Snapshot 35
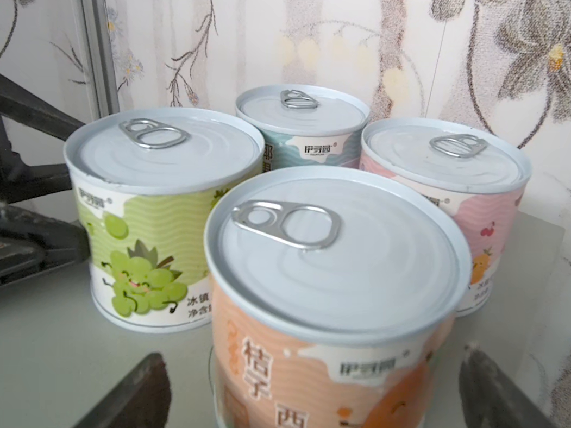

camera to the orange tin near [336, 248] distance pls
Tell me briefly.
About 10.4 cm.

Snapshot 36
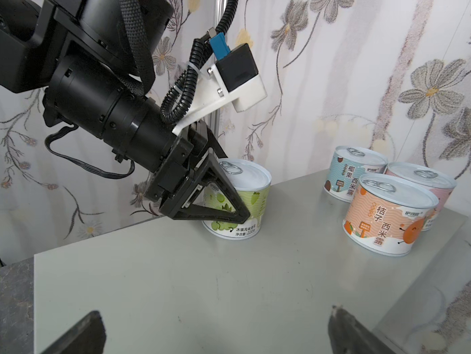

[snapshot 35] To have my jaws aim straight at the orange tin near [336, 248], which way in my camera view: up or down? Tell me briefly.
The answer is up.

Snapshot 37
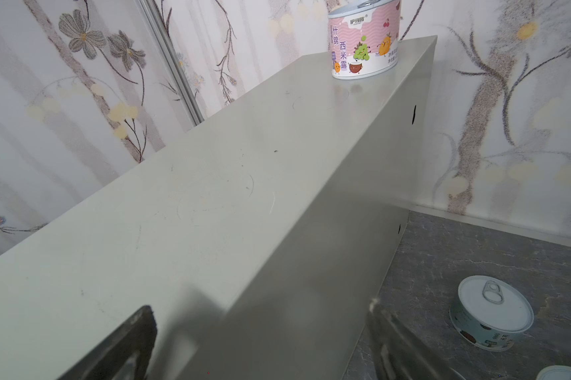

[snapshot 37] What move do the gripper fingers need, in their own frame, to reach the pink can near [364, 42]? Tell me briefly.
11.3 cm right, 11.3 cm up and 21.7 cm forward, relative to the hand.

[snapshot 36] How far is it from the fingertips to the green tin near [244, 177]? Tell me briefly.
About 17.4 cm straight-line.

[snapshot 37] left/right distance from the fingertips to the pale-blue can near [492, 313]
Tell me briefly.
For the pale-blue can near [492, 313]: 31.6 cm right.

